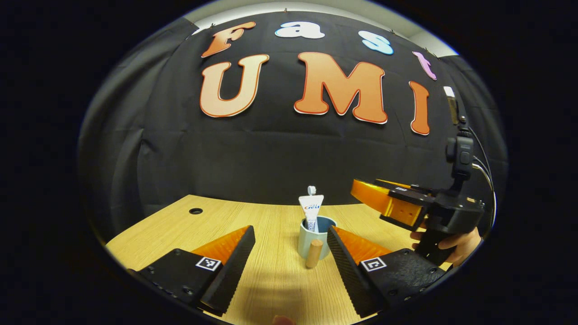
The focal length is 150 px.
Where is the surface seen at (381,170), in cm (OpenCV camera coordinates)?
(39.2, 1.9, 52.5)

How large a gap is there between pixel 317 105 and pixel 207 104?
43.1 centimetres

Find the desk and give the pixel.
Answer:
(271, 289)

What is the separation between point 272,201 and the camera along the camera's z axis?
57.3 centimetres

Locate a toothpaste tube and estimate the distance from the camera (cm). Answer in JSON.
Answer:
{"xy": [310, 210], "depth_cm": 26.2}

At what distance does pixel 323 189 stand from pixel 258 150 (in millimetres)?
305

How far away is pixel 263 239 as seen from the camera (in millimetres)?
355

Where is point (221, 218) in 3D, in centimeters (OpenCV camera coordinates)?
(-23.6, 20.7, 43.9)

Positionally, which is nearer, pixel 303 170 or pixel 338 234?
pixel 338 234

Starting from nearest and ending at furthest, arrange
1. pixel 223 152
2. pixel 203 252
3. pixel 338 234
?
1. pixel 203 252
2. pixel 338 234
3. pixel 223 152

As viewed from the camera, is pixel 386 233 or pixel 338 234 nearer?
pixel 338 234

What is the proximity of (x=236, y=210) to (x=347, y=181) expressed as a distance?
461mm

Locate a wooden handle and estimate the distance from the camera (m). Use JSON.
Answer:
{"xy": [313, 254], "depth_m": 0.220}

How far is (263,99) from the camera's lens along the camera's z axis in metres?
0.460

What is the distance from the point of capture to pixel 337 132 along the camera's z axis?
1.622ft

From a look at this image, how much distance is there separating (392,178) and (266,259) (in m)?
0.620

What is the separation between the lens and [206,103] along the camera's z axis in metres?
0.460

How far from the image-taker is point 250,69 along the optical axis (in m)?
0.422

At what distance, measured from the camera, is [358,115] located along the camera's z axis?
1.531 feet

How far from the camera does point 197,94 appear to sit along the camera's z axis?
452 mm
